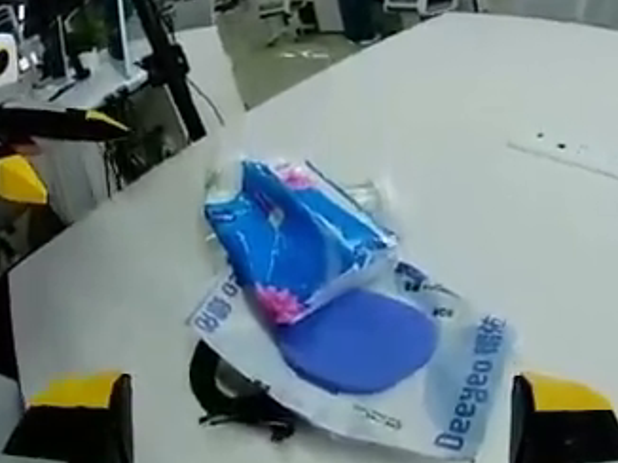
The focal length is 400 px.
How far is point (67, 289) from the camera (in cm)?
41.9
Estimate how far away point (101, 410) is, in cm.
7.9
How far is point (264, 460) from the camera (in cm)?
21.7
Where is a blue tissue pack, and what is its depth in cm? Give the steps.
Location: (302, 245)
Opposite edges: (230, 263), (349, 198)
Size in pixels = sqrt((349 - 230)^2 + (263 - 198)^2) = 136 px
Physical size: about 10.5 cm
Distance = focal length * physical size / size in pixels = 400 * 10.5 / 136 = 30.9 cm
